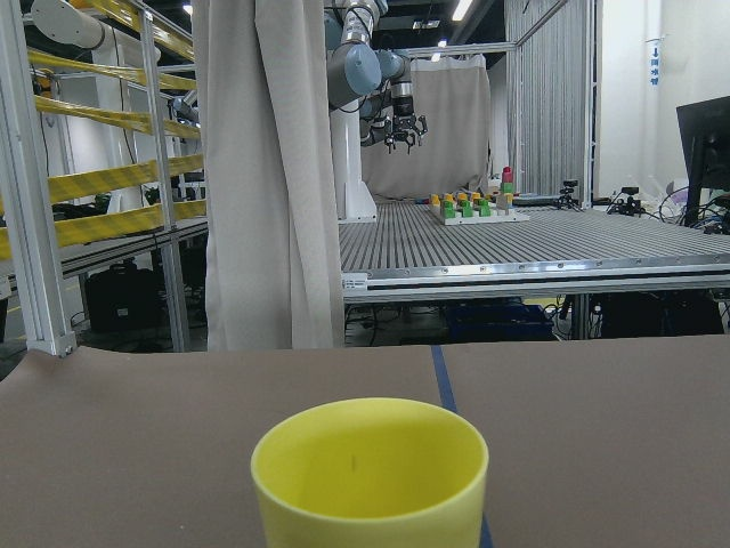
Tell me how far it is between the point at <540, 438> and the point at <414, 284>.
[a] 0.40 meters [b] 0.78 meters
[b]
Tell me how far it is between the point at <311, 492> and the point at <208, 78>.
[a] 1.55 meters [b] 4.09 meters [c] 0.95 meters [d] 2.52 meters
[c]
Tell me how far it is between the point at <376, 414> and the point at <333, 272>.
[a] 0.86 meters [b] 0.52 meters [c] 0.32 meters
[a]
